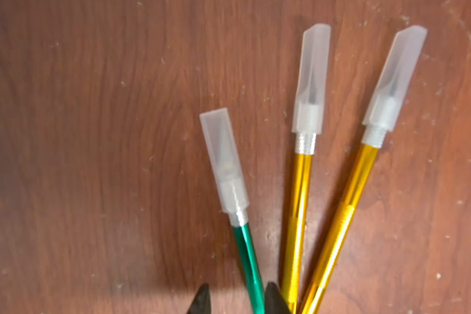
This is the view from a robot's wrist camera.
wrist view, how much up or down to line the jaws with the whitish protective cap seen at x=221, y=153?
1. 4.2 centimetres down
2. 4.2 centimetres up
2

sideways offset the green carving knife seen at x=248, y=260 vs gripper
0.4 centimetres right.

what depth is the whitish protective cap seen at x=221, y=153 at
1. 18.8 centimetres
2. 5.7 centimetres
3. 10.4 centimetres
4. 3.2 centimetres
3

